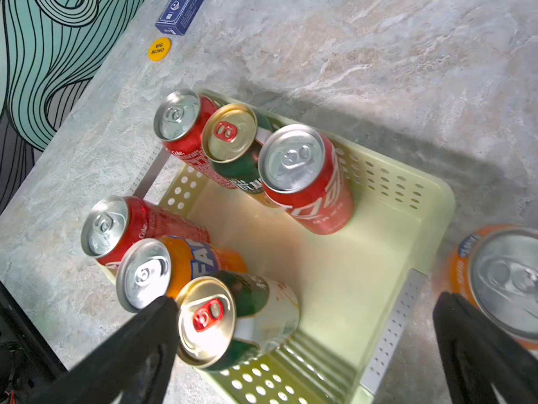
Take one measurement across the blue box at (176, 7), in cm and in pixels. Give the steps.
Physical size ~ 6.3 cm
Endpoints: (168, 2), (193, 17)
Size in pixels = sqrt((193 - 168)**2 + (17 - 2)**2) = 29 px
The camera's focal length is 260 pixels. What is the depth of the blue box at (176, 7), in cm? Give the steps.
Depth = focal length * physical size / size in pixels = 260 * 6.3 / 29 = 56.5 cm
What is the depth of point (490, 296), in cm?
14.4
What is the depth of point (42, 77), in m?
0.53
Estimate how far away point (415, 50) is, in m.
0.36
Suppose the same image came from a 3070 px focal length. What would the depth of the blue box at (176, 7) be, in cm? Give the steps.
Depth = focal length * physical size / size in pixels = 3070 * 6.3 / 29 = 666.9 cm
